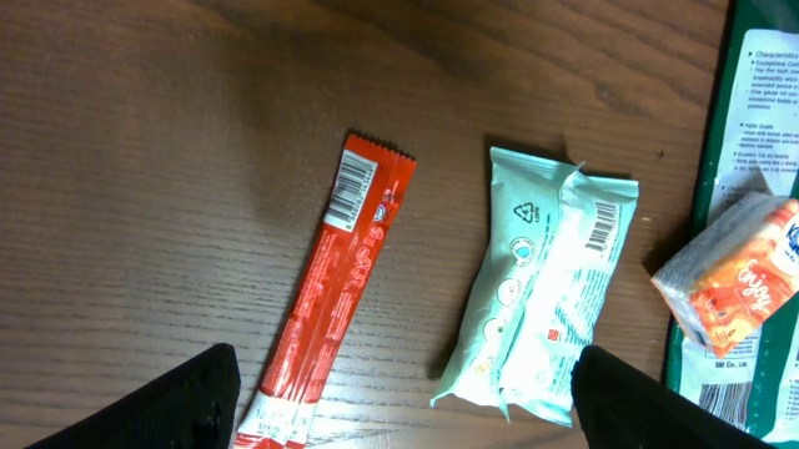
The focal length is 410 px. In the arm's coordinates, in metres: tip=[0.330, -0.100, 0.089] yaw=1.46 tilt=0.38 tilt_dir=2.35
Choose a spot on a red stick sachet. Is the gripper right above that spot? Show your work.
Red stick sachet: at (332, 299)
Going straight down, the gripper lands at: (351, 267)
Gap right in the picture: about -0.008 m
Gap up in the picture: about -0.015 m
Picture right, in the arm's axes = (cos(yaw), sin(yaw)) = (cos(1.46), sin(1.46)) = (0.111, 0.994)
Picture up, in the arm's axes = (-sin(yaw), cos(yaw)) = (-0.994, 0.111)
Move = gap right * picture right + gap up * picture up = -0.008 * (0.111, 0.994) + (-0.015) * (-0.994, 0.111) = (0.014, -0.010) m
Target = tip + move = (0.330, -0.100) + (0.014, -0.010) = (0.344, -0.110) m
Length of the move = sqrt(0.014^2 + (-0.010)^2) = 0.017 m
Lined up (within 0.02 m)? 0.017 < 0.02, so yes
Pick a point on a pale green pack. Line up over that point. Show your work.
Pale green pack: at (542, 299)
Going straight down, the gripper lands at: (351, 267)
Gap right in the picture: about 0.087 m
Gap up in the picture: about -0.016 m
Picture right, in the arm's axes = (cos(yaw), sin(yaw)) = (cos(1.46), sin(1.46)) = (0.111, 0.994)
Picture up, in the arm's axes = (-sin(yaw), cos(yaw)) = (-0.994, 0.111)
Move = gap right * picture right + gap up * picture up = 0.087 * (0.111, 0.994) + (-0.016) * (-0.994, 0.111) = (0.026, 0.085) m
Target = tip + move = (0.330, -0.100) + (0.026, 0.085) = (0.356, -0.015) m
Length of the move = sqrt(0.026^2 + 0.085^2) = 0.089 m
Lined up already (within 0.02 m)? 0.089 >= 0.02, so no
